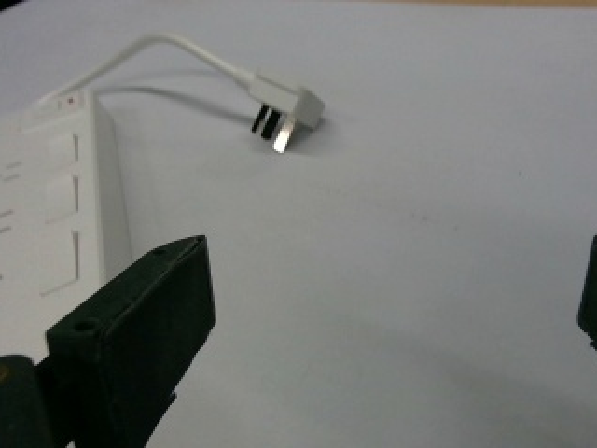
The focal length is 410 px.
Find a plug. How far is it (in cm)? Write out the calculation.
Pixel: (290, 101)
Endpoints: (247, 84), (299, 125)
Size in the image = √((299 - 247)² + (125 - 84)²) = 66 px
Real size ≈ 3.6 cm
Distance = focal length × real size / size in the image = 410 × 3.6 / 66 = 22.4 cm
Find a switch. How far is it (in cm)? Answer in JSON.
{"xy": [62, 187], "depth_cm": 19.6}
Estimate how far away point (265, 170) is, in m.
0.223
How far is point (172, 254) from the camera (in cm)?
8.2
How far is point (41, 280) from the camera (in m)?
0.157
